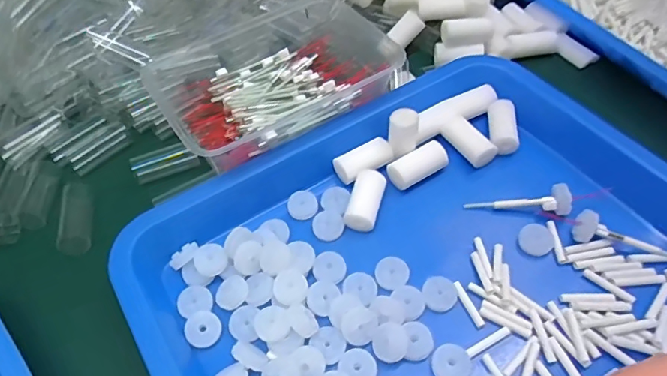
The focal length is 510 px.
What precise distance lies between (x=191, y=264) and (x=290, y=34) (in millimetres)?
233

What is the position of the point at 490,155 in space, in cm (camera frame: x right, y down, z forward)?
(11.2, -2.3, 36.6)

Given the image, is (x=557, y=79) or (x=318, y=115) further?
(x=557, y=79)

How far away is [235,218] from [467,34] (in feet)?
0.812

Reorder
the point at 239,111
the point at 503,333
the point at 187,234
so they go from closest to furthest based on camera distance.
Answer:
the point at 503,333 → the point at 187,234 → the point at 239,111

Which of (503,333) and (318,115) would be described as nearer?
(503,333)

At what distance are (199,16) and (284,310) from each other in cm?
27.8

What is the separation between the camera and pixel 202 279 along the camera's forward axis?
31.7 cm

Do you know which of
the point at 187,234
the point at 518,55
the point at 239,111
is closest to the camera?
the point at 187,234

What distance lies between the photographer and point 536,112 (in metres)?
0.381

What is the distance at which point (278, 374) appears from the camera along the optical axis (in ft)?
0.893

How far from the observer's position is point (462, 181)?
366mm

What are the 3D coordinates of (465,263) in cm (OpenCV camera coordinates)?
(8.3, 4.8, 32.1)

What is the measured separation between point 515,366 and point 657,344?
77mm

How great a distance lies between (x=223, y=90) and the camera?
40.0cm

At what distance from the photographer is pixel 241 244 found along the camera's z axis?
1.035 ft

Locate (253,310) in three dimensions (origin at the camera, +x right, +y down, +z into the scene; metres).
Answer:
(-0.048, 0.074, 0.303)

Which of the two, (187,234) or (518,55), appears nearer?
(187,234)

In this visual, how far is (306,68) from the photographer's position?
40.4cm

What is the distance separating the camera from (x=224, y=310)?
0.306 m

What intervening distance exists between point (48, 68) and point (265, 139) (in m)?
0.207

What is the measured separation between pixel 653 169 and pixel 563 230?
6.8cm

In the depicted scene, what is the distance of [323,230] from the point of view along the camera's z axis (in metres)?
0.339
